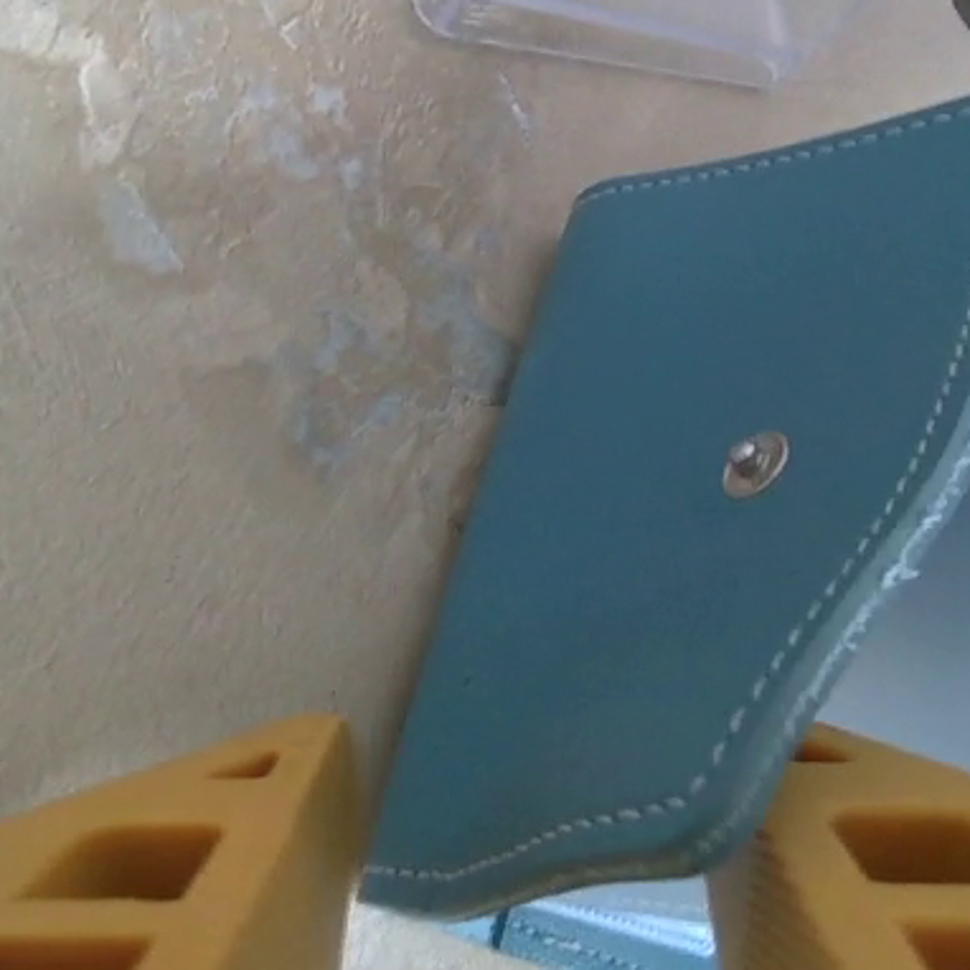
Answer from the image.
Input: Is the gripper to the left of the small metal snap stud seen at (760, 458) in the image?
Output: Yes.
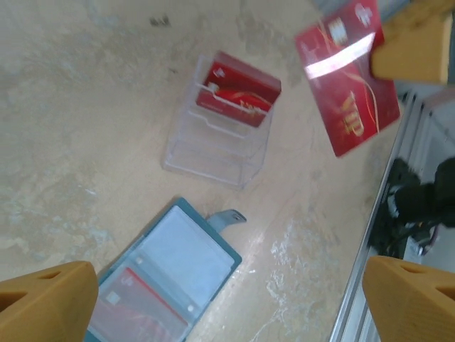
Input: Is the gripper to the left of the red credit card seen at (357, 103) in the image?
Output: Yes.
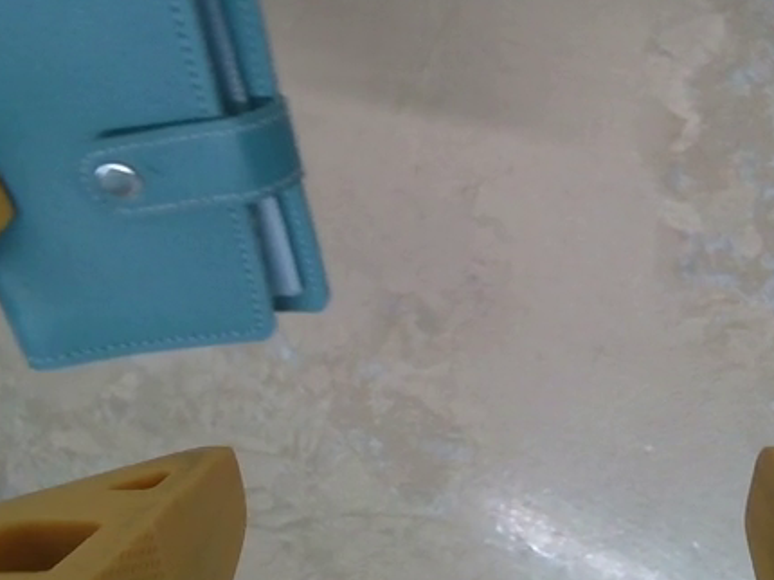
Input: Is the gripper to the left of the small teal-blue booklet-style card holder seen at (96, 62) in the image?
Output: No.
